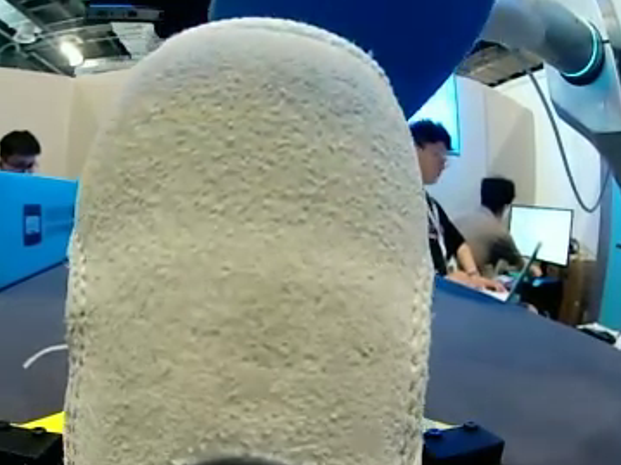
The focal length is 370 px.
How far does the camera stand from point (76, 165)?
2.282 meters

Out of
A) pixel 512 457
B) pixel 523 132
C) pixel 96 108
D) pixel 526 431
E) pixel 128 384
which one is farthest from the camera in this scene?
pixel 523 132

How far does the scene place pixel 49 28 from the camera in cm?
378.6

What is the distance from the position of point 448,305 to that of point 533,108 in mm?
3522

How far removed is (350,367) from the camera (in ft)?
0.173

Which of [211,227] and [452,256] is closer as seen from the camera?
[211,227]

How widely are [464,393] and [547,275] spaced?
251.1cm

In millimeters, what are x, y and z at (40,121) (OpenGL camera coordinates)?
(-1874, 866, -2019)

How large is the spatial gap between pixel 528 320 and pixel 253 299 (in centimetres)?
41.5

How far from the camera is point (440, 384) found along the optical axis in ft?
0.681

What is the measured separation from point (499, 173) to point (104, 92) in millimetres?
2975

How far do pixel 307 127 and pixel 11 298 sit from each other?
39.2cm

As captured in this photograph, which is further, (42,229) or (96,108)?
(96,108)

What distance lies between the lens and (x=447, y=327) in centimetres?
32.9

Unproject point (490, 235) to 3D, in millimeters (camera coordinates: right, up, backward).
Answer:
(1002, 2, -1854)

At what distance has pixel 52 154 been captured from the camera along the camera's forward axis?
2152 millimetres

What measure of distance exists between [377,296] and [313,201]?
0.71 inches

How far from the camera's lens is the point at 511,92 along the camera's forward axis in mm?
3376

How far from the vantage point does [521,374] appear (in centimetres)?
22.1

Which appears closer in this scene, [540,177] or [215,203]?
[215,203]

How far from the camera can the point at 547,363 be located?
0.777 ft

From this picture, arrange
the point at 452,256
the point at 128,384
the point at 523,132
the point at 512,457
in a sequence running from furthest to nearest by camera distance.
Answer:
the point at 523,132 → the point at 452,256 → the point at 512,457 → the point at 128,384

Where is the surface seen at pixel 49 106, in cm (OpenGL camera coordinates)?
(-183.9, 99.5, -206.3)
